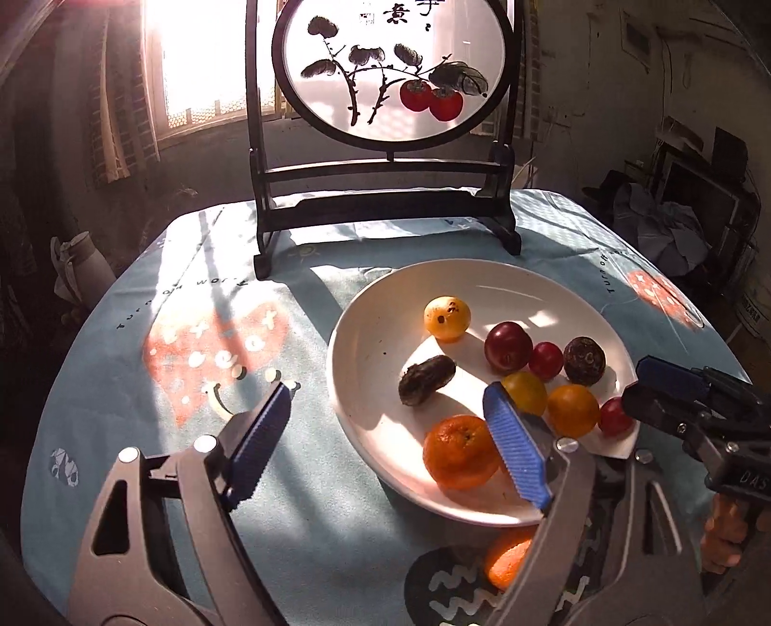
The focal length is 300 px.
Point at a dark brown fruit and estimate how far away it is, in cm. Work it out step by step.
Pixel: (427, 379)
Endpoints: (413, 364), (436, 392)
Size in pixels = √((436 − 413)² + (392 − 364)²) = 36 px
Actual size ≈ 2.4 cm
Depth = focal length × actual size / size in pixels = 300 × 2.4 / 36 = 20.0 cm
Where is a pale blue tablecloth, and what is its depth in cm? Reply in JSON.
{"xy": [288, 481], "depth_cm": 16.0}
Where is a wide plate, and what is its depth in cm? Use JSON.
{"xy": [385, 338], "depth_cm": 25.2}
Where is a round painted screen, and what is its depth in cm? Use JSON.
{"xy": [392, 72], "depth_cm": 28.1}
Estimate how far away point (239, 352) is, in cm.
23.9
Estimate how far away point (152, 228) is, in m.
0.713
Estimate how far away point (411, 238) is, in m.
0.410
